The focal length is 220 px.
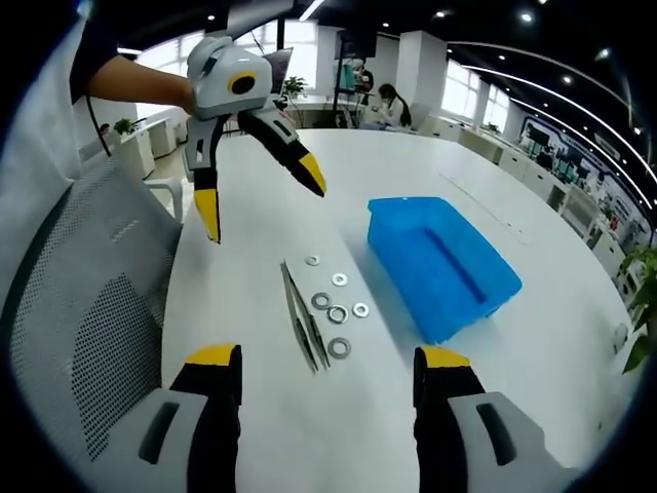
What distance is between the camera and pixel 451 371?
0.066 metres

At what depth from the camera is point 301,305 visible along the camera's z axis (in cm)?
19.6

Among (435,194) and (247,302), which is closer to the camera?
(247,302)

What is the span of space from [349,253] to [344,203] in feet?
0.366

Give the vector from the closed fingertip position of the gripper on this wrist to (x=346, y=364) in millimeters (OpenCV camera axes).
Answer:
(9, 29, 33)

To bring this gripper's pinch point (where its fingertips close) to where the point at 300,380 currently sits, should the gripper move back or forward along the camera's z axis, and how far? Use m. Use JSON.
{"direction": "forward", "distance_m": 0.020}

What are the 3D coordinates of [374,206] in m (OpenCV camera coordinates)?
(0.049, -0.049, 0.234)

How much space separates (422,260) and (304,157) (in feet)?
0.597

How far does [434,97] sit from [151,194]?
15.737 feet

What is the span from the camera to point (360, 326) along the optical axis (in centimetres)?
18.5

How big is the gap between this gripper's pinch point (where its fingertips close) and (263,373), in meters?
0.069

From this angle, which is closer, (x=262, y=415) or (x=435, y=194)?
(x=262, y=415)

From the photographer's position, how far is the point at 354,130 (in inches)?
30.81

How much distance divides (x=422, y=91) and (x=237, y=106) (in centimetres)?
446.9

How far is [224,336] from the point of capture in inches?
6.46

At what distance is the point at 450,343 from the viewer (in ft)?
0.563

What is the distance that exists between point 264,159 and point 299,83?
2958mm

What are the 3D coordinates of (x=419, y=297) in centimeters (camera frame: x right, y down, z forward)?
(7.8, 4.0, 17.6)

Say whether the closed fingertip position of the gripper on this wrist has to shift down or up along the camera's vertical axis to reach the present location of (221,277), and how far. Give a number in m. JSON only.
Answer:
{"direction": "up", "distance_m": 0.034}

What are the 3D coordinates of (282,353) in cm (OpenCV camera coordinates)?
(-3.9, 8.3, 16.0)

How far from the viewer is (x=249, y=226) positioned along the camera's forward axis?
0.278m

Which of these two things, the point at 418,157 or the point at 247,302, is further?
the point at 418,157

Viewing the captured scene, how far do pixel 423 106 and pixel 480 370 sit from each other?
8.822 feet

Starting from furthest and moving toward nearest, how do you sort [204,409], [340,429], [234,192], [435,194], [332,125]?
[332,125] → [435,194] → [234,192] → [340,429] → [204,409]

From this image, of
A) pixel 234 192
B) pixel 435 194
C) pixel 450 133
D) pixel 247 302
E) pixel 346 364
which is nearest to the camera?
pixel 346 364

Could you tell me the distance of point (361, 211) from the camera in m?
0.322

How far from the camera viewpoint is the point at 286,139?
0.208 meters
